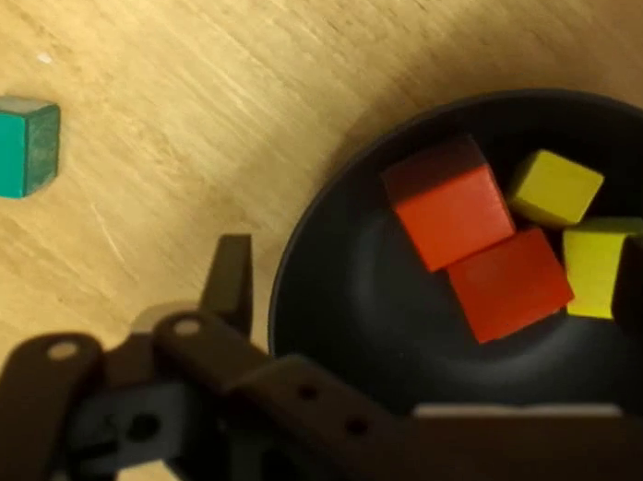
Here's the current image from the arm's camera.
### If this photo were rotated 180 degrees, would the small yellow block at (556,184) end up to the left or right of the green block at (10,123)?
Left

### Someone sees this photo reflected in a mirror. Which half, left or right, should they look at to find the bright red block at (511,286)?
Left

### Which direction, right or left, in the image should the squarish red block at (441,184) be carried to place it onto the small yellow block at (556,184)?
Right

### If a pan meant to centre the squarish red block at (441,184) went the wrong way, which edge of the view would the squarish red block at (441,184) drift toward, left or right?
Right

### Measuring distance in pixels from the image's bottom edge, which of the bright red block at (511,286) or the green block at (10,123) is closer?
The bright red block

